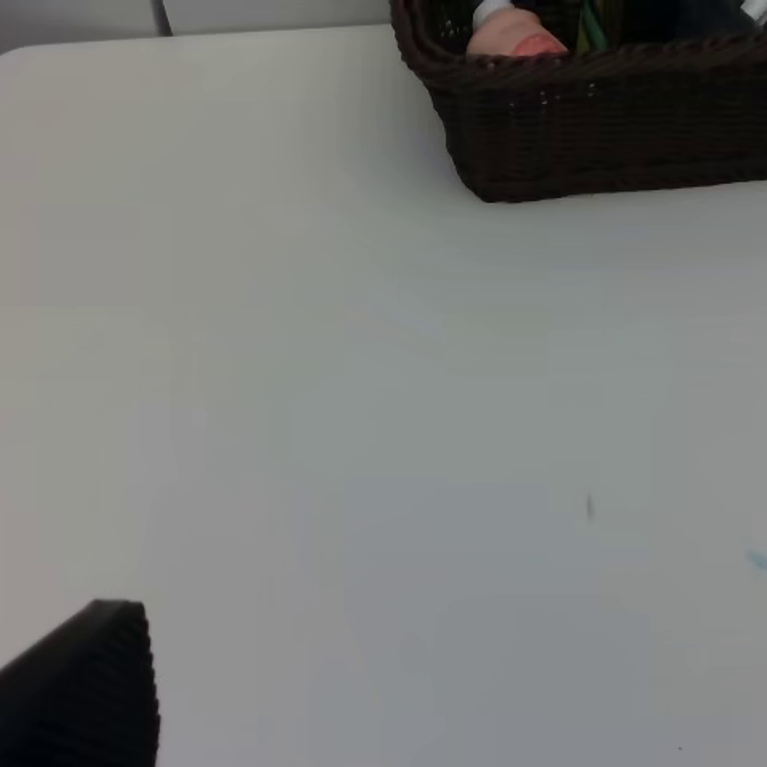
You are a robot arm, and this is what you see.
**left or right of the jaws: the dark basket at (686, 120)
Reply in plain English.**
From what I can see, right.

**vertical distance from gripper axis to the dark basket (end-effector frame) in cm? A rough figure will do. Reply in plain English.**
A correction of 1 cm up.

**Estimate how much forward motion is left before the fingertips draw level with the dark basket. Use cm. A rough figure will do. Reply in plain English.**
38 cm along the approach axis.

